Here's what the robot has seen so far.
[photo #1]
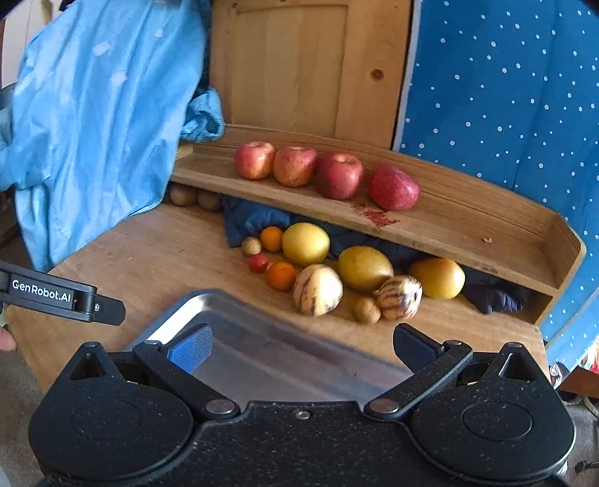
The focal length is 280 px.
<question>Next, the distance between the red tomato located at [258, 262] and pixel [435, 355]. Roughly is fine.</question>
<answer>approximately 28 centimetres</answer>
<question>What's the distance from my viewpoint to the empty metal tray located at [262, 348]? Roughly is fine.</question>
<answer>approximately 26 centimetres</answer>
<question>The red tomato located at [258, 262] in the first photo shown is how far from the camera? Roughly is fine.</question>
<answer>approximately 35 centimetres</answer>
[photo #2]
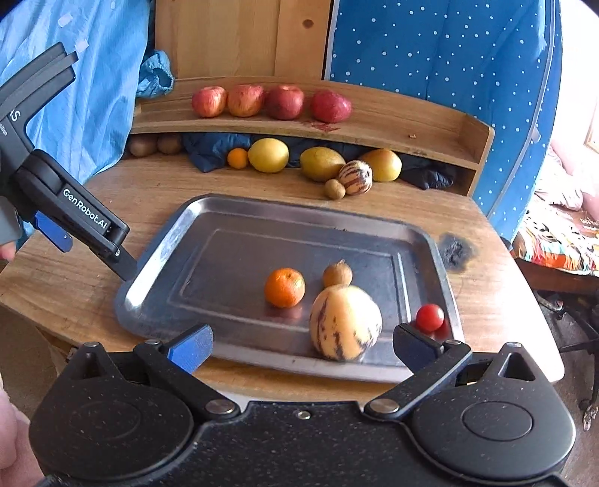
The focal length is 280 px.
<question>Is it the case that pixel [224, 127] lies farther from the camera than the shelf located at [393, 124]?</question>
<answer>no</answer>
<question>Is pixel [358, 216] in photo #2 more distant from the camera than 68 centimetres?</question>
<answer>no</answer>
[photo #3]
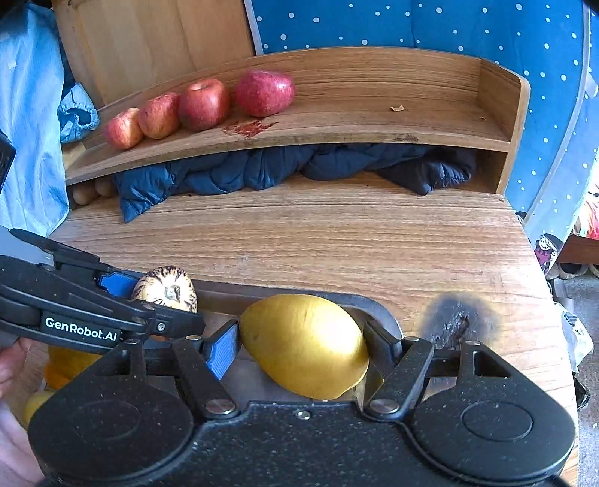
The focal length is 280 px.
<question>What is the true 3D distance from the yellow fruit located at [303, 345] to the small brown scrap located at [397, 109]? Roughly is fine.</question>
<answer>approximately 27 centimetres</answer>
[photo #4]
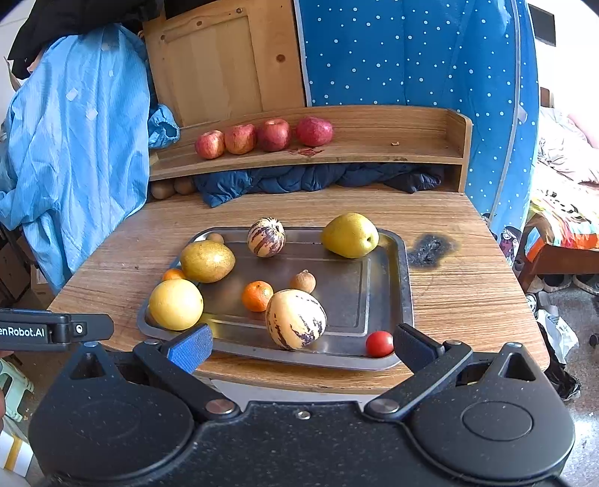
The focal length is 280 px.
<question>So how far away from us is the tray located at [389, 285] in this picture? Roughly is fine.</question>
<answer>approximately 30 centimetres</answer>
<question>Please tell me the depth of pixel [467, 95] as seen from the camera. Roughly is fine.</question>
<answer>approximately 40 centimetres</answer>
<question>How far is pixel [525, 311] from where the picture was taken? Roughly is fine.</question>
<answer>approximately 23 centimetres</answer>
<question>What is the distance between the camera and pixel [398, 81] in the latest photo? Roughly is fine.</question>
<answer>approximately 44 centimetres</answer>
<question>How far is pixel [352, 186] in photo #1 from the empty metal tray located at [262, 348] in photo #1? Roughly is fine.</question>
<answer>approximately 23 centimetres</answer>
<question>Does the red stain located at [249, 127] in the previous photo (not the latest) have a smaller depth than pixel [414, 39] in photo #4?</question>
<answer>yes</answer>
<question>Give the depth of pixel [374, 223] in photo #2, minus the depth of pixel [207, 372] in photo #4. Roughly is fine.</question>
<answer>8 centimetres</answer>
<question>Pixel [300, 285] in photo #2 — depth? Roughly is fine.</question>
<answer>approximately 23 centimetres</answer>
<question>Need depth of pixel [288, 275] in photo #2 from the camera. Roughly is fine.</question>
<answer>approximately 23 centimetres</answer>
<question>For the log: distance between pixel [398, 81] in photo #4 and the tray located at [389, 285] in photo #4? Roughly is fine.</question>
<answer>approximately 40 centimetres</answer>
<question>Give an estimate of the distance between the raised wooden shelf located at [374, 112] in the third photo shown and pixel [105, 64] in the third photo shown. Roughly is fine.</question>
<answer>approximately 43 centimetres</answer>
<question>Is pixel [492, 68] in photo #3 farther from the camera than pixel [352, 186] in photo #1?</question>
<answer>no</answer>
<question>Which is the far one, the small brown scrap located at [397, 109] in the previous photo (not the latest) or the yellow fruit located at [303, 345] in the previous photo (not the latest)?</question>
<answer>the small brown scrap</answer>
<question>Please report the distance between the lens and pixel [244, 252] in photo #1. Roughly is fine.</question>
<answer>approximately 37 centimetres</answer>
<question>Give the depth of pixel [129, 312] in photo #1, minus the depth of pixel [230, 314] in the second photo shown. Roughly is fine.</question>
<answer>5 centimetres</answer>
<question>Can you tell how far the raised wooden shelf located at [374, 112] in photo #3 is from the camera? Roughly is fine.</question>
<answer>approximately 26 centimetres</answer>
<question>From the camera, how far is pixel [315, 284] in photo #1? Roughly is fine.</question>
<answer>approximately 28 centimetres</answer>
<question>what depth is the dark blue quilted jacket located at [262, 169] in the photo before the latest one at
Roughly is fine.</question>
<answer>approximately 30 centimetres</answer>
